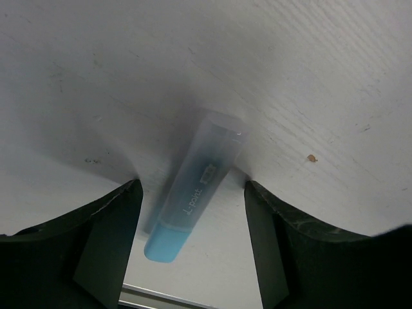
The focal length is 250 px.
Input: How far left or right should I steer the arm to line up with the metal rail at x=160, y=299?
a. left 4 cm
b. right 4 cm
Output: a.
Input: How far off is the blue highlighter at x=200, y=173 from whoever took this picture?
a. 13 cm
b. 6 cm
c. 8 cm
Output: a.
